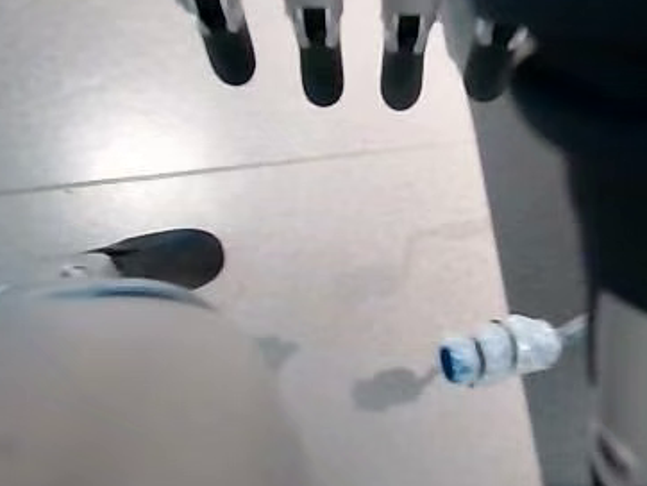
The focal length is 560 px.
Q1. Is the spot at (288,349) out past 100 cm from the camera? Return JSON.
A1. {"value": false}

Q2. How far into the scene is the spot at (165,174), counting from the camera in cm? Round it. Return JSON.
A2. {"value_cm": 64}

Q3. I want the one farther from the camera, the spot at (331,284) or the spot at (549,90). Return JSON.
A3. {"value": "spot at (331,284)"}

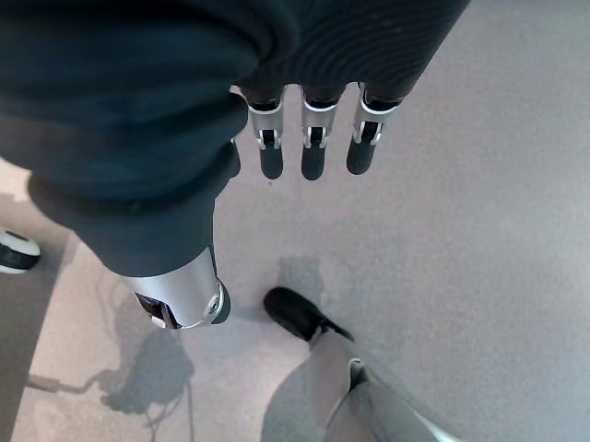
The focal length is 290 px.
Q4. Is the spot at (454,147) out past 40 cm from the camera? Return JSON.
A4. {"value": true}

Q5. How far into the scene is the spot at (494,158), counting from the camera in cm? Round it. Return JSON.
A5. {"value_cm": 64}

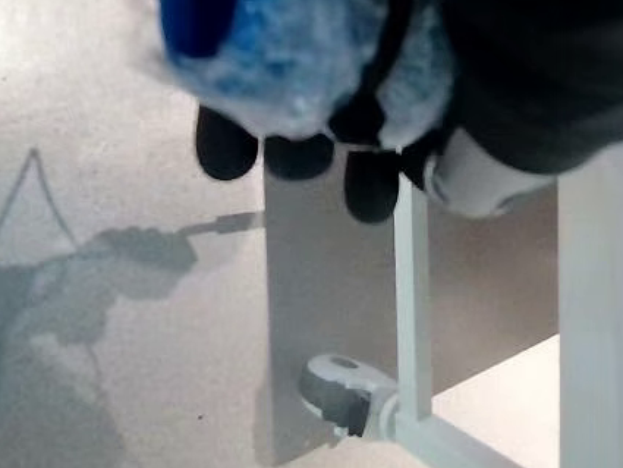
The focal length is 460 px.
Q6. Is the spot at (403,417) out past 31 cm from the camera? Return JSON.
A6. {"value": true}

Q7. How far into the scene is the spot at (119,241), counting from the camera in cm? Round it. Return JSON.
A7. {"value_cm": 55}

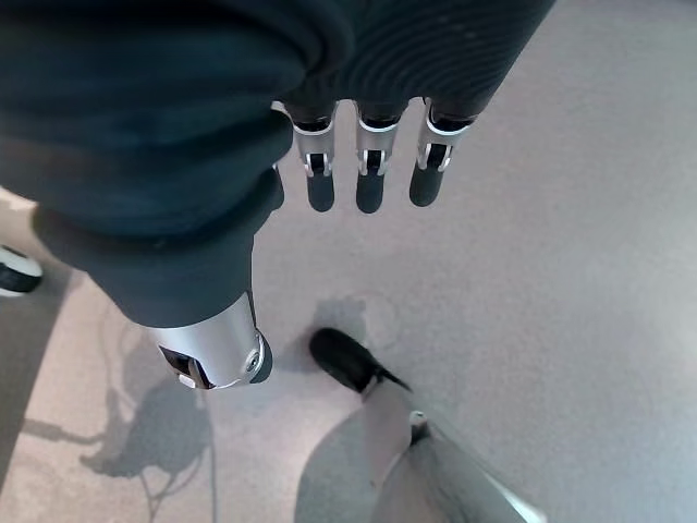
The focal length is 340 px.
Q8. Is the spot at (265,110) out past 3 cm from the camera? Return JSON.
A8. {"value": true}

Q9. How far into the scene is the spot at (146,197), counting from the camera in cm? Round it. Return JSON.
A9. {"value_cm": 7}

